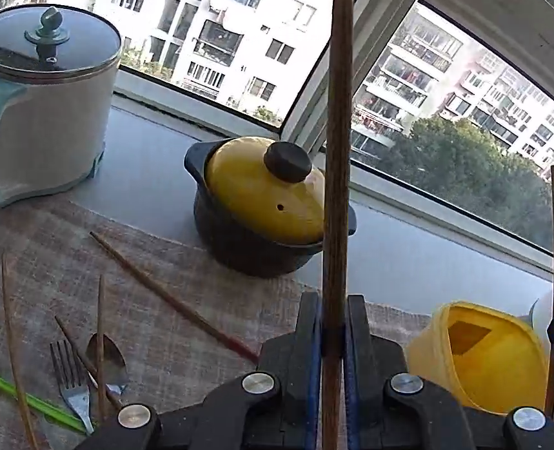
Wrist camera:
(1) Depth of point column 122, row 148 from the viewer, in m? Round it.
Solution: around 0.48 metres
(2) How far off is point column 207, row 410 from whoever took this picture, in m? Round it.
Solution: around 0.07 metres
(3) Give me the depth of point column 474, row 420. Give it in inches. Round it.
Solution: around 3 inches
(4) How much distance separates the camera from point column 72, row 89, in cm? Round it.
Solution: around 31 centimetres
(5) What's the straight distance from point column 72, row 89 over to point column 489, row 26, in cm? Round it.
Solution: around 49 centimetres
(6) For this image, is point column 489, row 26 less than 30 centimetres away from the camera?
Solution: nope
